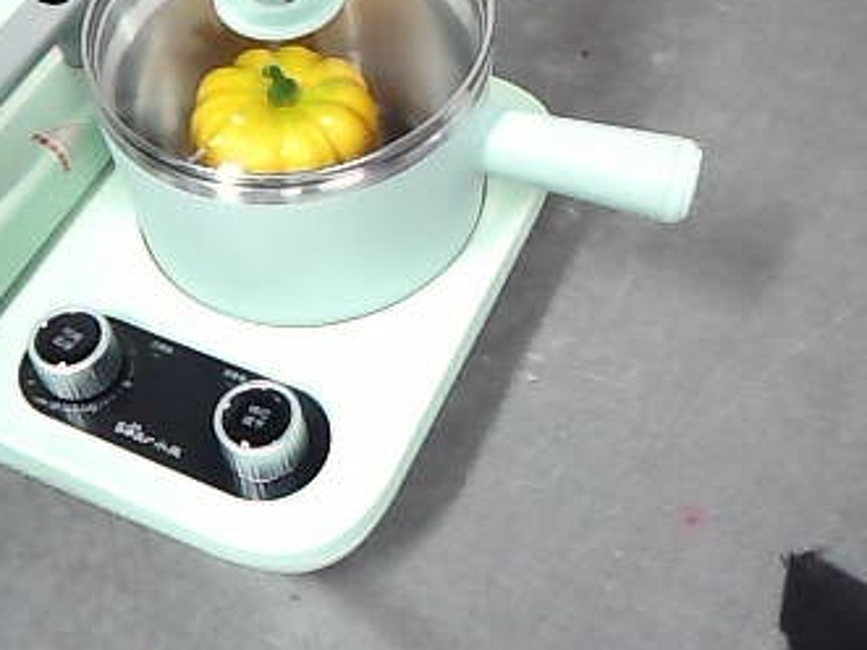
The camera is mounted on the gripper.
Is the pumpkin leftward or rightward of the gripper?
Looks like left.
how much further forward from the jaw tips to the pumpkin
Still 0.373 m.
